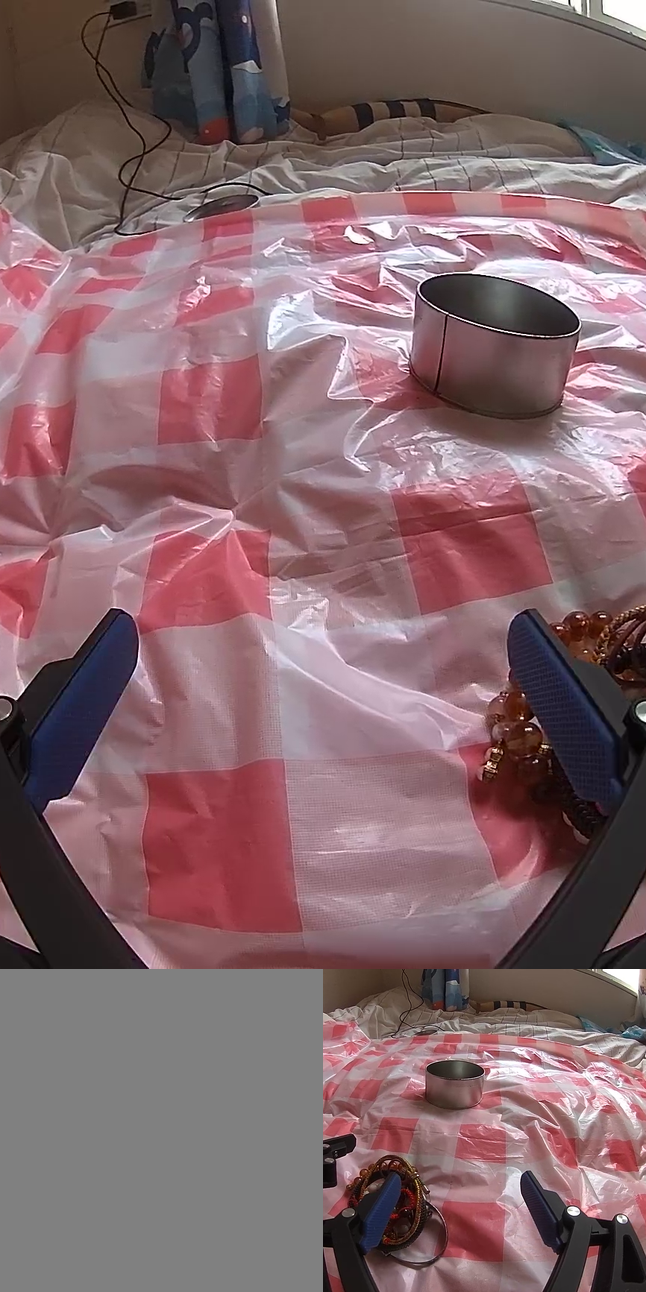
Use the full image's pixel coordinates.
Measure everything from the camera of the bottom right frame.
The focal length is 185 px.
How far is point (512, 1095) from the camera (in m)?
0.295
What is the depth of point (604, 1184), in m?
0.158
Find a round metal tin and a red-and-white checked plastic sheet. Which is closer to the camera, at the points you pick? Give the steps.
Round metal tin: pixel (454, 1088), depth ≈ 26.8 cm
Red-and-white checked plastic sheet: pixel (490, 1142), depth ≈ 21.8 cm
Compare the depths: 21.8 < 26.8
Closer to the camera: red-and-white checked plastic sheet
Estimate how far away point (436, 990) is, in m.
0.733
